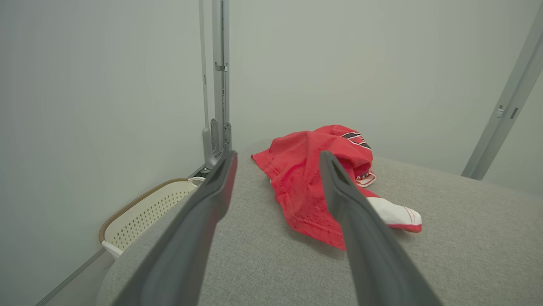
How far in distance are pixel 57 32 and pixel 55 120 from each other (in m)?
0.163

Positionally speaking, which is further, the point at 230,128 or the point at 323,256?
the point at 230,128

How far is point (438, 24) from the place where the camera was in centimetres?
58.2

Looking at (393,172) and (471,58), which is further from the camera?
(471,58)

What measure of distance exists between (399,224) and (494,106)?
0.666 m

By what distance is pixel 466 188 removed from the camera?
14.92 inches

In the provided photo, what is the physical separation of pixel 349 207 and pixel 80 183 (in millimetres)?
607

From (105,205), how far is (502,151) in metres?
1.200

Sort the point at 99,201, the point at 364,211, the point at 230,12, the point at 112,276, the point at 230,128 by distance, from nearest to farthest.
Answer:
the point at 364,211 → the point at 112,276 → the point at 99,201 → the point at 230,12 → the point at 230,128

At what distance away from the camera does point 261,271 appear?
228mm

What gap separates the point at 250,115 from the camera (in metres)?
0.933

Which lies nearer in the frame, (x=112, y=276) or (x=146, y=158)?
(x=112, y=276)

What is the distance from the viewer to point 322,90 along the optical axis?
776 millimetres

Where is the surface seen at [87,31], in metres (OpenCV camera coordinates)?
(-0.370, -0.230, 0.399)

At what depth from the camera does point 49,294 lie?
1.387 ft

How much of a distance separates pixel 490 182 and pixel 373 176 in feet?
2.139

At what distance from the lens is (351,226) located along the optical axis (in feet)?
0.226

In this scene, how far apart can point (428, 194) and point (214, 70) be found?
0.800 metres

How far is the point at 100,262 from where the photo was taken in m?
0.529

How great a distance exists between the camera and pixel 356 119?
771 millimetres

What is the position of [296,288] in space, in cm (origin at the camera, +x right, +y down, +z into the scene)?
(2.7, 15.0, 21.4)

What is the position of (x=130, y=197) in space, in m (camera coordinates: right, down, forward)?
(-0.414, 0.152, 0.599)

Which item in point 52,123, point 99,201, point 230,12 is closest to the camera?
point 52,123
